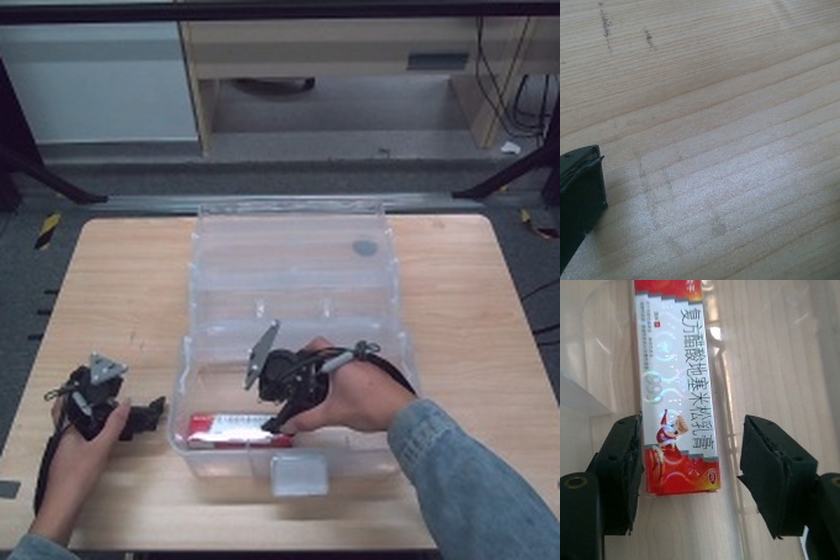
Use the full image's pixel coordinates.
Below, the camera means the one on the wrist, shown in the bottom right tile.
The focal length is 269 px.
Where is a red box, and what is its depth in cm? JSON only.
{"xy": [676, 382], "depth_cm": 14.9}
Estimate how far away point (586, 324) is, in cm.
18.3
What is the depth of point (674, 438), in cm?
14.5
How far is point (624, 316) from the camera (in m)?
0.184
